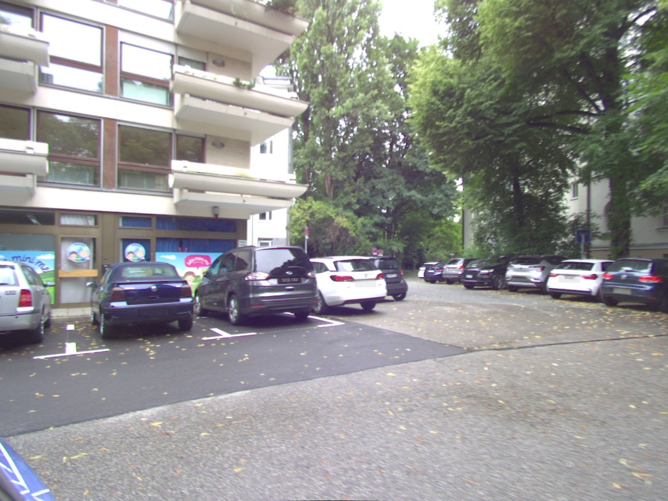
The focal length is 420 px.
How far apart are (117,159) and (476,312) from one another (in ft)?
37.2

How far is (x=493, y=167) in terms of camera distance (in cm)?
2262

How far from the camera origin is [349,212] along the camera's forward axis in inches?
1462

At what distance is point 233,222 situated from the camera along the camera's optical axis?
51.3 feet

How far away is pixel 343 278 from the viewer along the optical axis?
10114 mm

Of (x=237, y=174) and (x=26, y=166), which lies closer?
(x=26, y=166)

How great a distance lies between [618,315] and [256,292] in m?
8.78

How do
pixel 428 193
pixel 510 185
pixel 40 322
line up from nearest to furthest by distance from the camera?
pixel 40 322, pixel 510 185, pixel 428 193

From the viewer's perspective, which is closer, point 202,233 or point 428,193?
point 202,233

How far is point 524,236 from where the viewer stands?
74.6ft

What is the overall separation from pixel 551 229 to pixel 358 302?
15172 millimetres

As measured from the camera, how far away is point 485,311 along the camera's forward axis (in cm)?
1108

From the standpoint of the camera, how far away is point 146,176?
13410 mm

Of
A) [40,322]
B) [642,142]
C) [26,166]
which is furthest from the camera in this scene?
[642,142]

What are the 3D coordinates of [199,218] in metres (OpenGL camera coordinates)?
(-4.52, 1.04, -14.02)

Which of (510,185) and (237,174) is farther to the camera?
(510,185)

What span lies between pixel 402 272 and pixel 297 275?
5.98 m

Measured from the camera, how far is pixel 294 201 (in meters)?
14.3

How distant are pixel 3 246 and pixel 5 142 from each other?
9.28 ft

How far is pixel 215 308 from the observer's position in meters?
10.3

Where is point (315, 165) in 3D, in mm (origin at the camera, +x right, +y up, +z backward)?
(-1548, 7042, -35707)

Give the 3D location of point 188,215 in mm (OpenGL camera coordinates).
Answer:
(-4789, 1111, -13747)

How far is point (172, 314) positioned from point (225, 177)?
5.82m
